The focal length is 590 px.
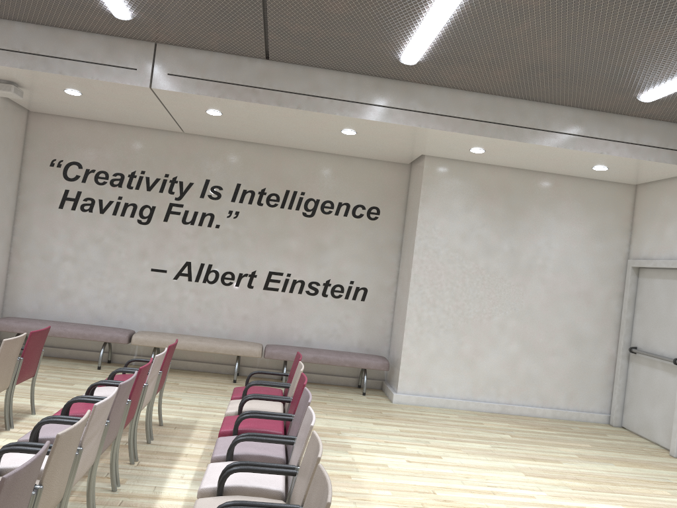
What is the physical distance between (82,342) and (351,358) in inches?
156

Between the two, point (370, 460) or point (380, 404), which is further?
point (380, 404)

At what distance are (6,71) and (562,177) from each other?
7.26 meters

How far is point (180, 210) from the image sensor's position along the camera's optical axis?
8.77 meters

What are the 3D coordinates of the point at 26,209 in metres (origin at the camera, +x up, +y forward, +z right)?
(0.66, 8.55, -4.54)

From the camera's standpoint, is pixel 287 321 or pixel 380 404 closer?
pixel 380 404

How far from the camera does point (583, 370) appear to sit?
28.0 feet

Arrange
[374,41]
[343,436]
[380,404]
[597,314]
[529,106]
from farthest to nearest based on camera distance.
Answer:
1. [597,314]
2. [380,404]
3. [529,106]
4. [343,436]
5. [374,41]

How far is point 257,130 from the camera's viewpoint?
7954 mm

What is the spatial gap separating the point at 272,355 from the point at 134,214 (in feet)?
9.64

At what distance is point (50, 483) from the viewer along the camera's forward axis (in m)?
2.82

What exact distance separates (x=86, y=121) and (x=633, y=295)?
8337mm

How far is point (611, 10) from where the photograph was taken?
4.47 meters

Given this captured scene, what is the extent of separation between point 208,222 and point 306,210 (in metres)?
1.48

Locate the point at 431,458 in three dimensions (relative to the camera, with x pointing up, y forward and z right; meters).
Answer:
(-2.06, 5.91, 0.94)

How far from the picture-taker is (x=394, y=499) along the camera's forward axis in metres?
4.75

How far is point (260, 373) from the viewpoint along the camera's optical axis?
6.01 meters

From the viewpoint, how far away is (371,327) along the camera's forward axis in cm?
906

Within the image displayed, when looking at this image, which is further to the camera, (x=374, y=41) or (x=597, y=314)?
(x=597, y=314)

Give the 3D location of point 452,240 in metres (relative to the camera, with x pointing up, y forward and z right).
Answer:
(0.20, 8.33, 1.62)

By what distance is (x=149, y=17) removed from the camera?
572 centimetres

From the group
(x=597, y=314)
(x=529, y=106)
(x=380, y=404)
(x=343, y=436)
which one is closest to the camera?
(x=343, y=436)

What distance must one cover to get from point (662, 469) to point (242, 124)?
644 cm
